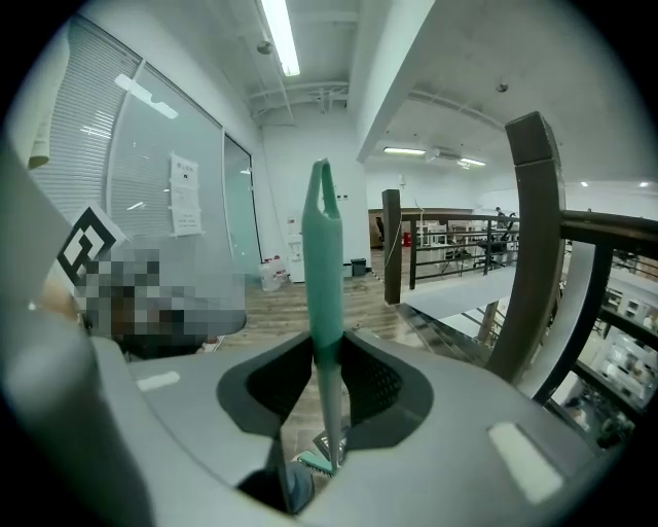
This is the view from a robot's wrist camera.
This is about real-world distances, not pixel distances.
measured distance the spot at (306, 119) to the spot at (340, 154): 1.00 m
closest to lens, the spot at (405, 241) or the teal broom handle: the teal broom handle
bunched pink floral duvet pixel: not in view
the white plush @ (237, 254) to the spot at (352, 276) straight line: can't see any white plush
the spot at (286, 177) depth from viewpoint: 2.61 m
